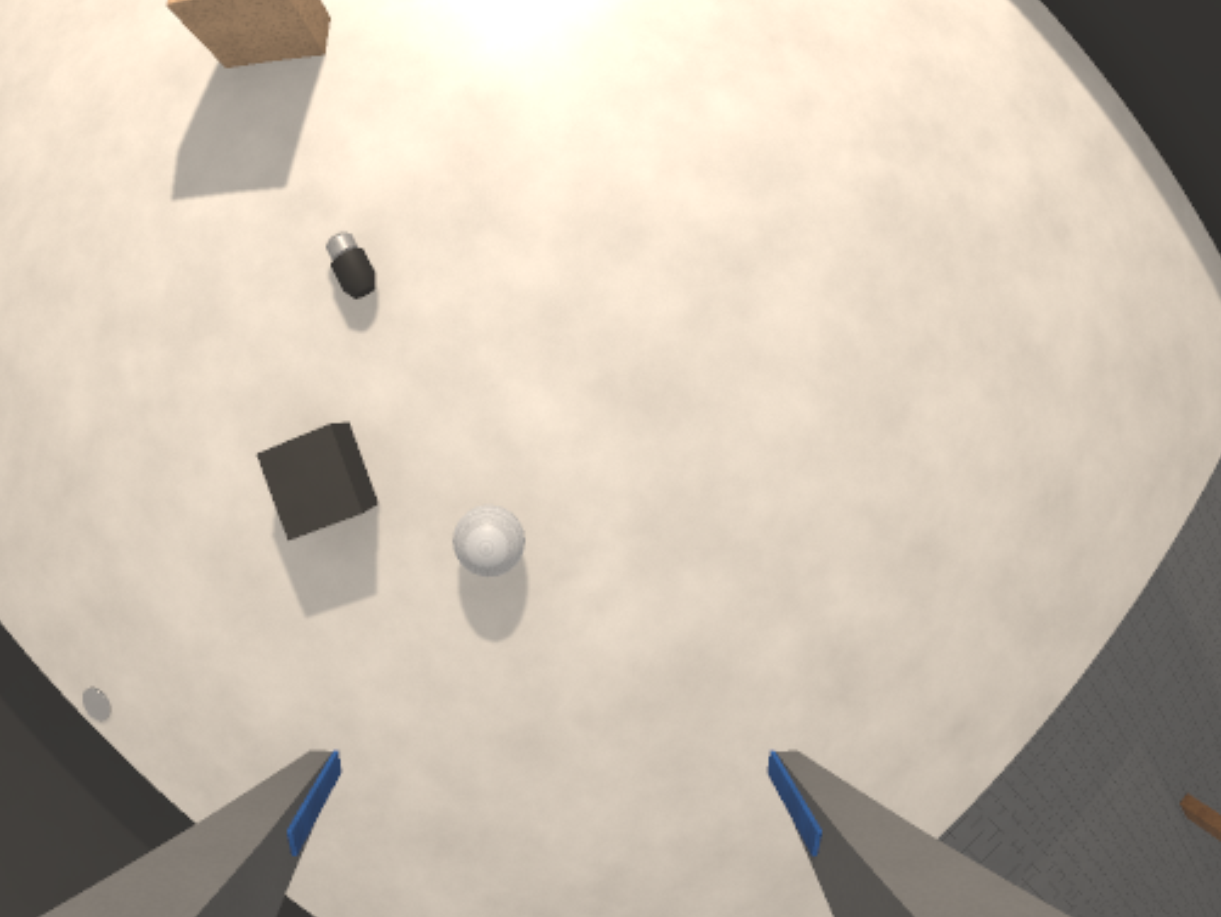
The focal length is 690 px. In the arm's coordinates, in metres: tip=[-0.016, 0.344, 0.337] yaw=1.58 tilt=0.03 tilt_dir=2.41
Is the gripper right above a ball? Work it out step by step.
Ball: at (490, 541)
Where the gripper would land: (545, 523)
Gap right in the picture ≈ -0.030 m
Gap up in the picture ≈ -0.003 m
Picture right, in the arm's axes = (cos(yaw), sin(yaw)) = (cos(1.58), sin(1.58)) = (-0.009, 1.000)
Picture up, in the arm's axes = (-sin(yaw), cos(yaw)) = (-1.000, -0.009)
Move = gap right × picture right + gap up × picture up = -0.030 × (-0.009, 1.000) + (-0.003) × (-1.000, -0.009) = (0.003, -0.030) m
Goal = tip + move = (-0.016, 0.344) + (0.003, -0.030) = (-0.013, 0.314) m
Distance to move = √(0.003² + (-0.030)²) = 0.030 m
Lined up (within 0.02 m)? 0.030 ≥ 0.02, so no
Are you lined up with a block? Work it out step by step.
Block: at (317, 480)
Where the gripper would land: (545, 523)
Gap right in the picture ≈ -0.123 m
Gap up in the picture ≈ 0.029 m
Picture right, in the arm's axes = (cos(yaw), sin(yaw)) = (cos(1.58), sin(1.58)) = (-0.009, 1.000)
Picture up, in the arm's axes = (-sin(yaw), cos(yaw)) = (-1.000, -0.009)
Move = gap right × picture right + gap up × picture up = -0.123 × (-0.009, 1.000) + 0.029 × (-1.000, -0.009) = (-0.028, -0.123) m
Goal = tip + move = (-0.016, 0.344) + (-0.028, -0.123) = (-0.044, 0.221) m
Distance to move = √((-0.028)² + (-0.123)²) = 0.126 m
Lined up (within 0.02 m)? 0.126 ≥ 0.02, so no
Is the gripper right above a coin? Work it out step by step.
Coin: at (96, 704)
Where the gripper would land: (545, 523)
Gap right in the picture ≈ -0.326 m
Gap up in the picture ≈ -0.136 m
Picture right, in the arm's axes = (cos(yaw), sin(yaw)) = (cos(1.58), sin(1.58)) = (-0.009, 1.000)
Picture up, in the arm's axes = (-sin(yaw), cos(yaw)) = (-1.000, -0.009)
Move = gap right × picture right + gap up × picture up = -0.326 × (-0.009, 1.000) + (-0.136) × (-1.000, -0.009) = (0.139, -0.325) m
Goal = tip + move = (-0.016, 0.344) + (0.139, -0.325) = (0.123, 0.019) m
Distance to move = √(0.139² + (-0.325)²) = 0.353 m
Lined up (within 0.02 m)? 0.353 ≥ 0.02, so no
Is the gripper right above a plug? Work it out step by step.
Plug: at (351, 266)
Where the gripper would land: (545, 523)
Gap right in the picture ≈ -0.109 m
Gap up in the picture ≈ 0.146 m
Picture right, in the arm's axes = (cos(yaw), sin(yaw)) = (cos(1.58), sin(1.58)) = (-0.009, 1.000)
Picture up, in the arm's axes = (-sin(yaw), cos(yaw)) = (-1.000, -0.009)
Move = gap right × picture right + gap up × picture up = -0.109 × (-0.009, 1.000) + 0.146 × (-1.000, -0.009) = (-0.145, -0.110) m
Goal = tip + move = (-0.016, 0.344) + (-0.145, -0.110) = (-0.161, 0.234) m
Distance to move = √((-0.145)² + (-0.110)²) = 0.182 m
Lined up (within 0.02 m)? 0.182 ≥ 0.02, so no
